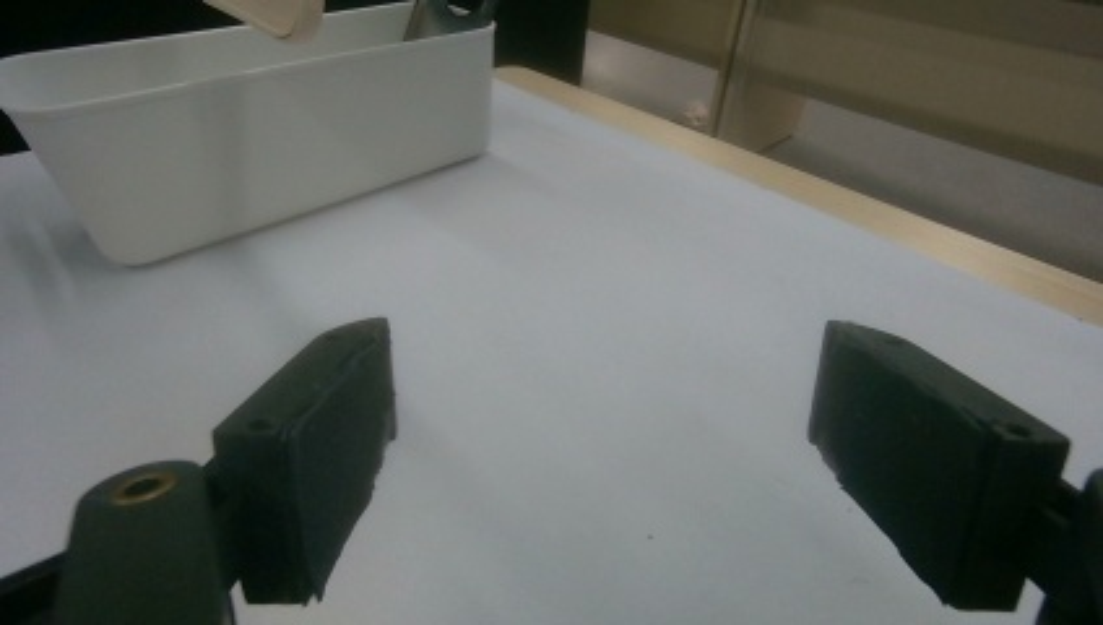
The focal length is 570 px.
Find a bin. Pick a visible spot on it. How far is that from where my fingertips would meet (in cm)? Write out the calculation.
Where the fingertips would meet: at (595, 345), depth ≈ 11.2 cm
Bin: at (258, 128), depth ≈ 31.5 cm
Forward = object depth − fingertip depth = 31.5 − 11.2 = 20.3 cm
Right of the fingertips ≈ -17.2 cm
Down from the fingertips ≈ -10.9 cm
Straight-line distance = √(forward² + right² + down²) = √(20.3² + (-17.2)² + (-10.9)²) = 28.8 cm
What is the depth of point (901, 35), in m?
1.36
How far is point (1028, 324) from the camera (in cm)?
30.8
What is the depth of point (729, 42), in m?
1.65
